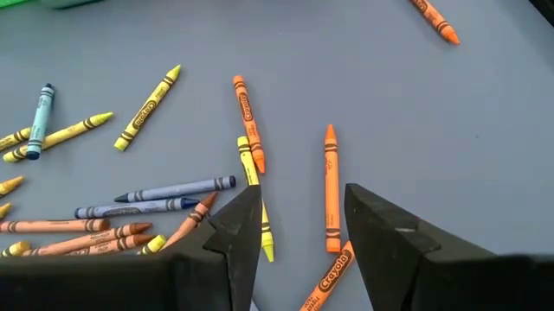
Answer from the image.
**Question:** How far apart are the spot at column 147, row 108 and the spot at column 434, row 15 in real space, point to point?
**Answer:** Approximately 26.3 cm.

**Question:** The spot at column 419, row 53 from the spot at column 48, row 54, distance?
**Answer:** Approximately 36.1 cm.

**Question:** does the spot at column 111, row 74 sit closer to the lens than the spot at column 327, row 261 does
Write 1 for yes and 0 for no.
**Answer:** 0

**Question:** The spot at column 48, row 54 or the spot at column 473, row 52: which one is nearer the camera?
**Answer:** The spot at column 473, row 52.

